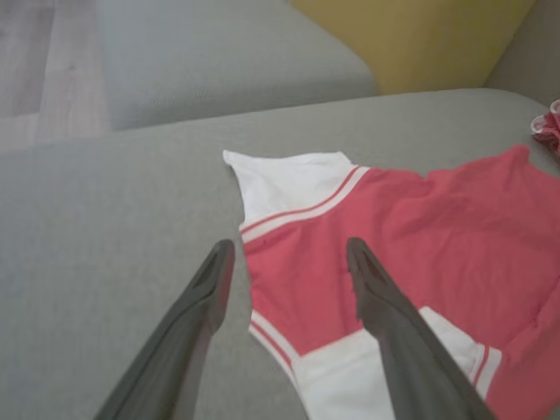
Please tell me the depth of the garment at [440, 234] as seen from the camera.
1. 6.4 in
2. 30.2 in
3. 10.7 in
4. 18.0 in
3
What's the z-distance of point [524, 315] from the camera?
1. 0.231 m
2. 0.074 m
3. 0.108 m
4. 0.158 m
1
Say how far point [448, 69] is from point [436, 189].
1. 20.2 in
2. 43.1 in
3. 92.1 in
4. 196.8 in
1
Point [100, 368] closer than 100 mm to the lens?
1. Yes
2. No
2
